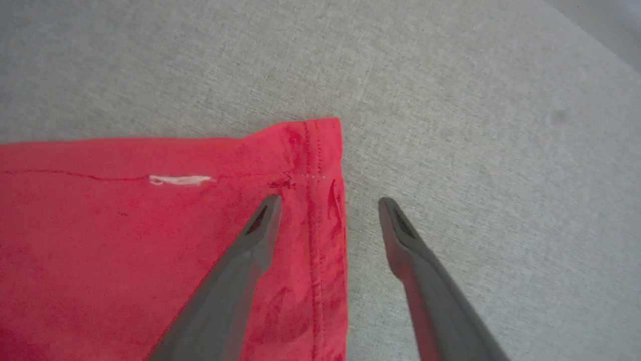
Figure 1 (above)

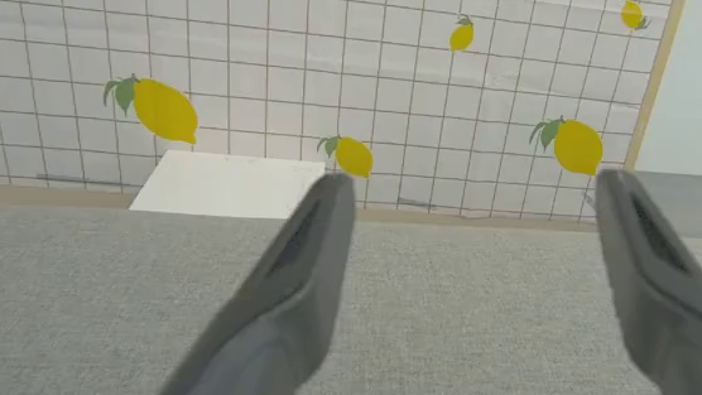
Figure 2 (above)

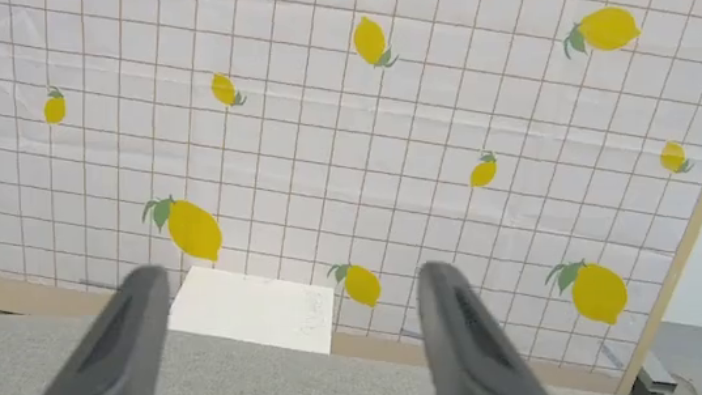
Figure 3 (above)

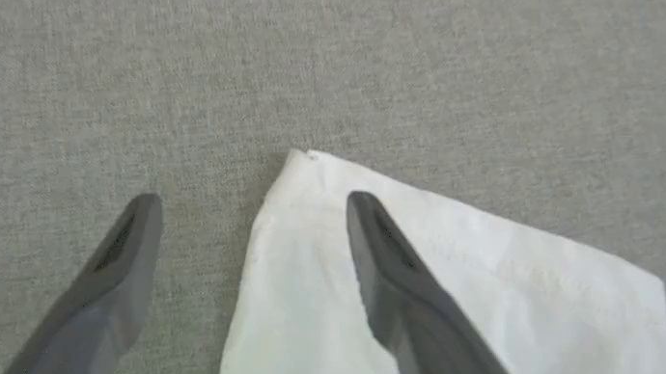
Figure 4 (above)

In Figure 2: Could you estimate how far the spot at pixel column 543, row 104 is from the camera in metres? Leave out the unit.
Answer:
0.868
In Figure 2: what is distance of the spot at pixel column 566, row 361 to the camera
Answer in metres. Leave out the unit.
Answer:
0.293
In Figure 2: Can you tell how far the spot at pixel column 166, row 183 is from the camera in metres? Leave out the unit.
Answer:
0.859
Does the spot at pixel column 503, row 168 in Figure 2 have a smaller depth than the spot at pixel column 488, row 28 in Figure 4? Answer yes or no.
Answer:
no
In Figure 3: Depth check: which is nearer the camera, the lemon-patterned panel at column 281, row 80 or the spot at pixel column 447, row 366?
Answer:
spot at pixel column 447, row 366
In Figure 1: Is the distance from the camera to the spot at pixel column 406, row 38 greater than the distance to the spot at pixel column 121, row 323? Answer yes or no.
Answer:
yes
